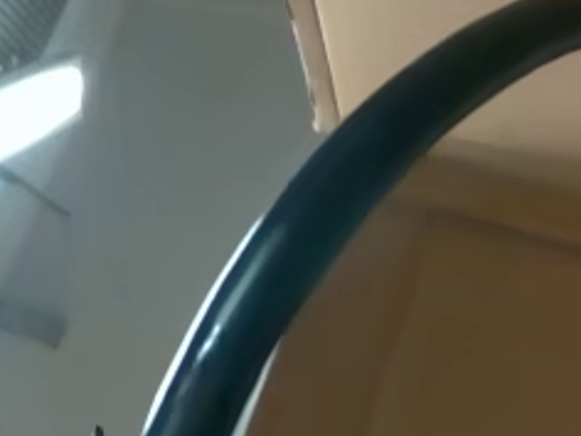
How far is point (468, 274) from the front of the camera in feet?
3.556

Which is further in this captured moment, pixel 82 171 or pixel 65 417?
pixel 82 171

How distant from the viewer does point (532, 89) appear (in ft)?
3.064

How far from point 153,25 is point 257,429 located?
7.709 ft

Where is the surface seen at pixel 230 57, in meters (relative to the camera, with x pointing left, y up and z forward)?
(0.234, 0.600, 2.998)

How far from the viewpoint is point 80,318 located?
2776mm

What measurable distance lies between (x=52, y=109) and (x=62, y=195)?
1.715ft

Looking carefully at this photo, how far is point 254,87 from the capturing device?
2.931 metres

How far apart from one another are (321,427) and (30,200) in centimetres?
217.2

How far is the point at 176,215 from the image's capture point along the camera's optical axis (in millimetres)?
2830

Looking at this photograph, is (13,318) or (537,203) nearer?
(537,203)

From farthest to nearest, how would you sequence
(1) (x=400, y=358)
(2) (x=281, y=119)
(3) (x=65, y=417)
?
(2) (x=281, y=119) → (3) (x=65, y=417) → (1) (x=400, y=358)

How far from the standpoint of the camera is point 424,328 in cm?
107.4

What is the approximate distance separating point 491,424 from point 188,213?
1933mm

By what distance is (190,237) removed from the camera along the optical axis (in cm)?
278.8

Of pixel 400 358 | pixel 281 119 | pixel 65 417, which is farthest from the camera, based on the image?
pixel 281 119

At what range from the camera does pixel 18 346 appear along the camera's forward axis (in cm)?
279.3

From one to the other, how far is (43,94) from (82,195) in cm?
56.7

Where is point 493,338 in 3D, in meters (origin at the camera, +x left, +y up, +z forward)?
(-0.236, -0.145, 1.044)

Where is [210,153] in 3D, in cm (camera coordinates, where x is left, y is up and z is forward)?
(29.6, 23.0, 288.0)

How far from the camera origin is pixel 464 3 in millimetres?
832

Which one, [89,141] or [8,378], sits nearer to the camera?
[8,378]

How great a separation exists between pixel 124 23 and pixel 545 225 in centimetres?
245.5
